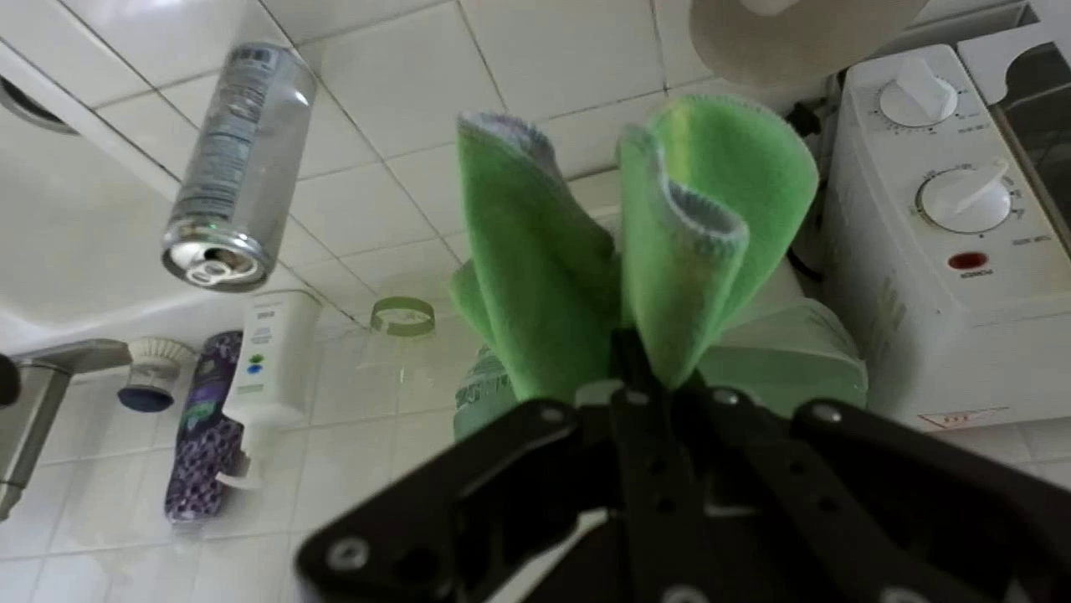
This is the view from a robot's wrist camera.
Estimate, in the real 3D scene, the distance from the white bottle near (271,359) to the sink near (79,222). Give it in cm. Answer in a sentence.
A straight line from the white bottle near (271,359) to the sink near (79,222) would be 38.8 centimeters long.

Which is nearer to us in this shot, the white bottle near (271,359) or the can near (238,160)? Answer in a sentence.
Comparing the white bottle near (271,359) with the can near (238,160), the nearer to the camera is the can.

Need to know how long the can near (238,160) is before moving on. Give it in cm. Answer in a sentence.
The real-world length of the can near (238,160) comes to approximately 15.6 centimeters.

For the green cloth near (548,276) and the purple bottle near (204,419), whose distance to the camera is larger? Answer in a sentence.
Depth comparison of the green cloth near (548,276) and the purple bottle near (204,419): the farther is the purple bottle.

